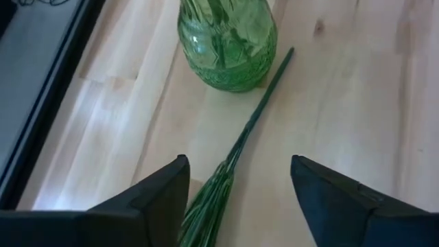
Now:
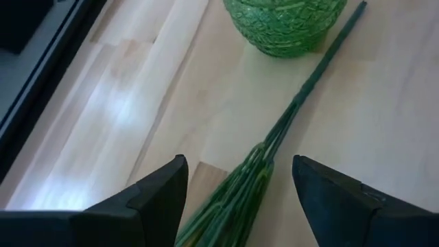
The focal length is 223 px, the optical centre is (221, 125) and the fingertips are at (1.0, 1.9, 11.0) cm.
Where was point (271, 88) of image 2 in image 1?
[229, 117]
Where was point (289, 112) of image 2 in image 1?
[242, 136]
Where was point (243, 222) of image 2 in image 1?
[215, 217]
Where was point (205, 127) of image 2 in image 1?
[183, 150]
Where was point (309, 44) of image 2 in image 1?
[254, 83]
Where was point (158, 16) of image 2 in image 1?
[137, 56]
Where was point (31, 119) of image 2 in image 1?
[38, 144]
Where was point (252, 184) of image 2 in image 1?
[219, 191]
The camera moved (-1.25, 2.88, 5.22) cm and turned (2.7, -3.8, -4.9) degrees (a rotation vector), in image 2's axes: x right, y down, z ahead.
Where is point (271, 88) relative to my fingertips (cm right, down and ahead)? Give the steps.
Match in image 1: (229, 117)
Lens distortion: small
Without the rotation = (229, 117) rotated by (-2.7, 3.8, 4.9) degrees = (244, 129)
Shift in y = 129 − 88 = 41 px
Pixels from centre = 129 − 125 = 4 px
Depth = (focal length × move down − pixels from centre × move ahead) ÷ shift = (223 × 2.88 − 4 × 5.22) ÷ 41 = (642.24 − 20.88) ÷ 41 = 621.36 ÷ 41 = 15.2 cm
Right of the camera = (x − centre x) × depth ÷ focal length = (271 − 221) × 15.2 ÷ 223 = 3.4 cm
Down from the camera = (y − centre y) × depth ÷ focal length = (88 − 125) × 15.2 ÷ 223 = -2.5 cm
Offset = (right, down, depth) − fingertips = (3.4, -2.5, 15.2) − (1.0, 1.9, 11.0) = (2.4, -4.4, 4.2) cm
Would closing now pinch that exact spot? no
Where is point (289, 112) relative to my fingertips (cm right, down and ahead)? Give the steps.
Match in image 1: (242, 136)
Lens distortion: small
Without the rotation = (242, 136) rotated by (-2.7, 3.8, 4.9) degrees = (256, 149)
Shift in y = 149 − 112 = 37 px
Pixels from centre = 149 − 125 = 24 px
Depth = (focal length × move down − pixels from centre × move ahead) ÷ shift = (223 × 2.88 − 24 × 5.22) ÷ 37 = (642.24 − 125.28) ÷ 37 = 516.96 ÷ 37 = 14.0 cm
Right of the camera = (x − centre x) × depth ÷ focal length = (289 − 221) × 14.0 ÷ 223 = 4.3 cm
Down from the camera = (y − centre y) × depth ÷ focal length = (112 − 125) × 14.0 ÷ 223 = -0.8 cm
Offset = (right, down, depth) − fingertips = (4.3, -0.8, 14.0) − (1.0, 1.9, 11.0) = (3.3, -2.7, 3.0) cm
Would closing now pinch that exact spot? no
